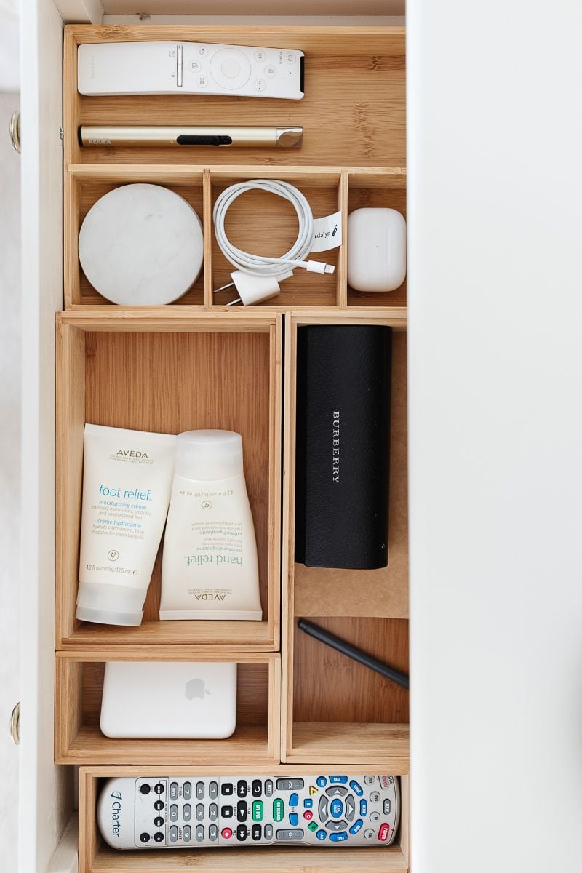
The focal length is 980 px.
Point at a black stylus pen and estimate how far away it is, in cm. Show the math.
Pixel: (353, 652)
Edge pixels: (298, 621), (409, 684)
Apparent span = √((409 - 298)² + (684 - 621)²) = 128 px
Real span ≈ 9.8 cm
Distance = focal length × real span / apparent span = 980 × 9.8 / 128 = 75.0 cm
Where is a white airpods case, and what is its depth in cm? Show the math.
Pixel: (376, 249)
Edge pixels: (375, 289), (377, 206)
Apparent span = √((377 - 375)² + (289 - 206)²) = 83 px
Real span ≈ 6.1 cm
Distance = focal length × real span / apparent span = 980 × 6.1 / 83 = 72.0 cm
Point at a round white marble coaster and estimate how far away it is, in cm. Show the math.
Pixel: (141, 245)
Edge pixels: (78, 239), (202, 252)
Apparent span = √((202 - 78)² + (252 - 239)²) = 125 px
Real span ≈ 9.4 cm
Distance = focal length × real span / apparent span = 980 × 9.4 / 125 = 73.7 cm
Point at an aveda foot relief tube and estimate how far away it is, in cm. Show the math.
Pixel: (121, 520)
Edge pixels: (109, 623), (132, 431)
Apparent span = √((132 - 109)² + (623 - 431)²) = 193 px
Real span ≈ 14.6 cm
Distance = focal length × real span / apparent span = 980 × 14.6 / 193 = 74.1 cm
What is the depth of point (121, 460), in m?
0.751
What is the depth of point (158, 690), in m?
0.731
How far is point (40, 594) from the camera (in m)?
0.679
